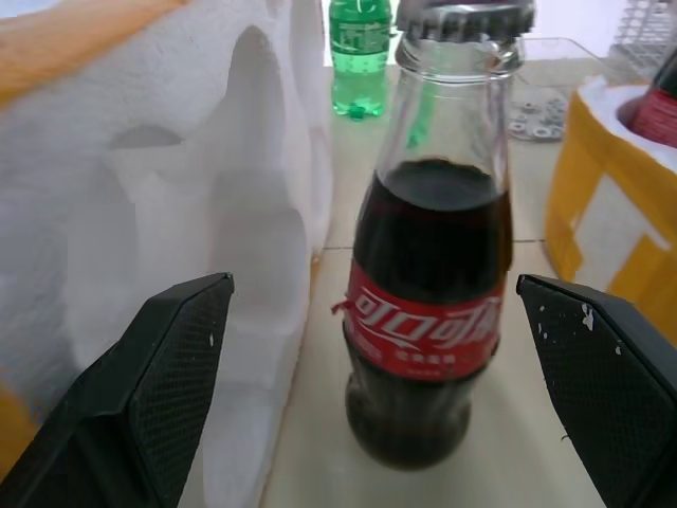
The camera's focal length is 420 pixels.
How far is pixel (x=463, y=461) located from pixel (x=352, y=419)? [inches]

About 2.1 in.

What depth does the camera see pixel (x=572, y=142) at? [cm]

About 24.3 cm.

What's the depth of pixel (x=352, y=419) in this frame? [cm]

About 20.0 cm.

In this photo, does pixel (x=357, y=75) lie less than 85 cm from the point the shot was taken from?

Yes.

